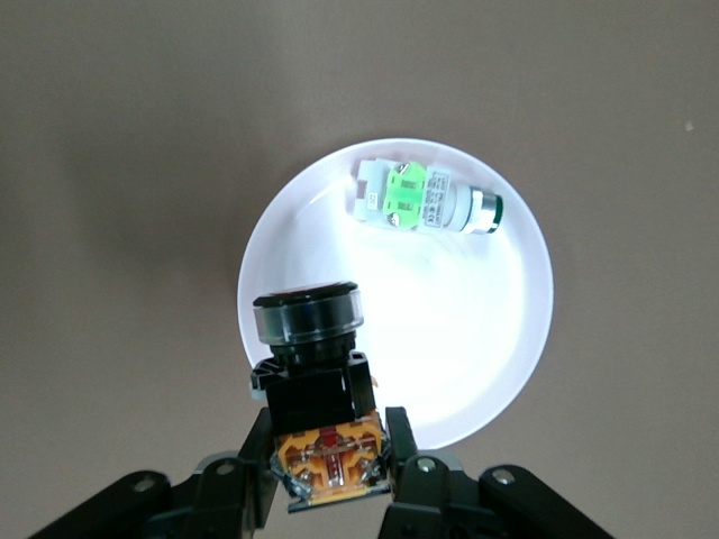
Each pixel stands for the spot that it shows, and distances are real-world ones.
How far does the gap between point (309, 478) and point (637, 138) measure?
283 mm

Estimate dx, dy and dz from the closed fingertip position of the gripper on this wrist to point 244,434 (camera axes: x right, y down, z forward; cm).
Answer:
(-6.1, 3.9, 9.9)

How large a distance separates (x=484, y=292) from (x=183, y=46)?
225 mm

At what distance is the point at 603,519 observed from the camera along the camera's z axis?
0.299 meters

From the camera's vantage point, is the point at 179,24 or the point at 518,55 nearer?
the point at 179,24

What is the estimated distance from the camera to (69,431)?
25.0 centimetres

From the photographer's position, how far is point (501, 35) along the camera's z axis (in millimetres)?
259

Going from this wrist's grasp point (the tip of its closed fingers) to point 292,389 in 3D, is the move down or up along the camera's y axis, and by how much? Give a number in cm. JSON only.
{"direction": "up", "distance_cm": 2.4}

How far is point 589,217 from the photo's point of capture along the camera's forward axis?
0.911 ft

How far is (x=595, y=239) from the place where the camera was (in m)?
0.280

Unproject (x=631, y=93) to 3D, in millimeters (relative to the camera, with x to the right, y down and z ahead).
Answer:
(171, -112, 272)

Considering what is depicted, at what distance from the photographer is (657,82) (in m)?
0.274

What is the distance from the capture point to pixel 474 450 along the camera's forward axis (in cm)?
28.3

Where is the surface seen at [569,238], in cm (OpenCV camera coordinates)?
(13.2, -2.1, 27.7)

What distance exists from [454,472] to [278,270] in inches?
6.40

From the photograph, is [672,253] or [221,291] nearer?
[221,291]

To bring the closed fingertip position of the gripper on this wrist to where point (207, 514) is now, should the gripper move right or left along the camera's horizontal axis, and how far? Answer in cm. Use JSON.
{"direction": "left", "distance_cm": 2.2}

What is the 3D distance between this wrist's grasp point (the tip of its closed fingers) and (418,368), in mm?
116

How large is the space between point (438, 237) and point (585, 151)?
4.35 inches

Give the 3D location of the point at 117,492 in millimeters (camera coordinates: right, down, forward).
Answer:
(-59, 54, 104)

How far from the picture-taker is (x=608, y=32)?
26.7cm

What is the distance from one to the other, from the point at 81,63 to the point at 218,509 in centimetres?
24.8

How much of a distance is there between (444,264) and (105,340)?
0.204 meters

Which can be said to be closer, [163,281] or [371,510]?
[163,281]

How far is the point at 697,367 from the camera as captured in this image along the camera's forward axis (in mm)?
296
